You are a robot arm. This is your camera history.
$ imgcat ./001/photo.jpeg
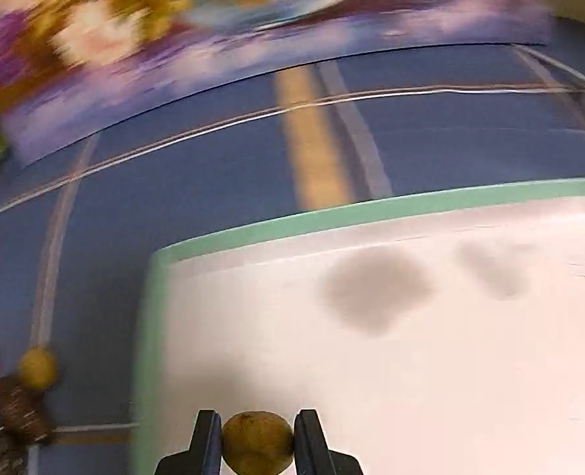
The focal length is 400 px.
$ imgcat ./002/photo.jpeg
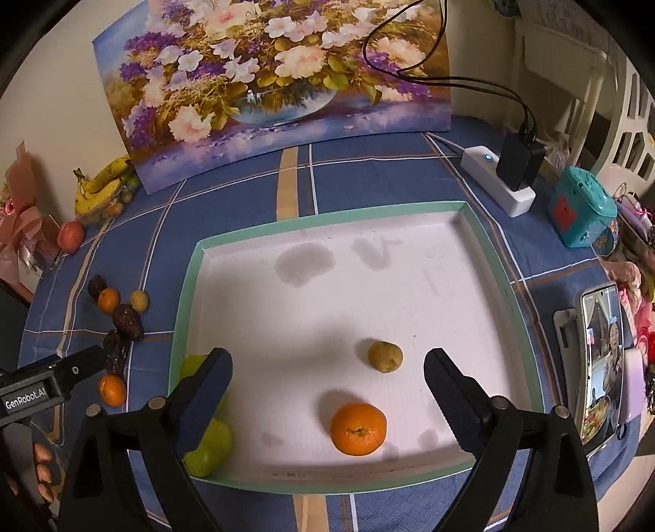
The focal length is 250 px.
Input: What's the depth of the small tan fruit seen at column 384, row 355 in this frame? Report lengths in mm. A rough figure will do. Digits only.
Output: 170
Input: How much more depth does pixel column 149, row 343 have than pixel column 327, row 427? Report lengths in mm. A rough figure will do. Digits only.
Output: 58
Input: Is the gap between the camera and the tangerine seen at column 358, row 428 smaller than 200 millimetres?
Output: Yes
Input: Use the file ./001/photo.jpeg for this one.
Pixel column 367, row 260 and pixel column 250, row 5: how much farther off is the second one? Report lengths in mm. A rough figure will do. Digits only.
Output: 95
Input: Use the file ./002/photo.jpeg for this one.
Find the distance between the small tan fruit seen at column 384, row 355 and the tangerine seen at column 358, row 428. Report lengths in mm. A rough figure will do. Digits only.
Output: 56
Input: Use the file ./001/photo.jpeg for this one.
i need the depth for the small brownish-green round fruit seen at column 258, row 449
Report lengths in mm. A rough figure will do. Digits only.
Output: 104
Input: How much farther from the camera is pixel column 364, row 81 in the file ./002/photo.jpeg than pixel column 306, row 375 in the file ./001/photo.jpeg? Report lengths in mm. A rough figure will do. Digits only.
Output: 107
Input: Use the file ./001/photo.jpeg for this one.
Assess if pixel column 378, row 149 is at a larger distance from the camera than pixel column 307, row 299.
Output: Yes
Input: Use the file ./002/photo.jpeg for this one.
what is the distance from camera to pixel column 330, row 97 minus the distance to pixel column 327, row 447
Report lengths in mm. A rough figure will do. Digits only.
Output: 154
